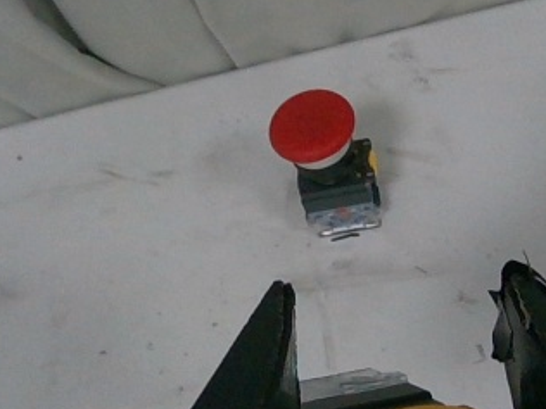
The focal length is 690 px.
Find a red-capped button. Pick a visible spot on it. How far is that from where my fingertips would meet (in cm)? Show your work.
Where the fingertips would meet: pixel (367, 292), depth ≈ 10.0 cm
Red-capped button: pixel (315, 121), depth ≈ 29.8 cm
Forward = object depth − fingertip depth = 29.8 − 10.0 = 19.8 cm
Right of the fingertips ≈ -0.7 cm
Down from the fingertips ≈ -3.0 cm
Total distance = √(forward² + right² + down²) = √(19.8² + (-0.7)² + (-3.0)²) = 20.0 cm
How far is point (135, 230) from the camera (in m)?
0.386
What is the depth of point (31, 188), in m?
0.426
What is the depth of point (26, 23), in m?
0.360
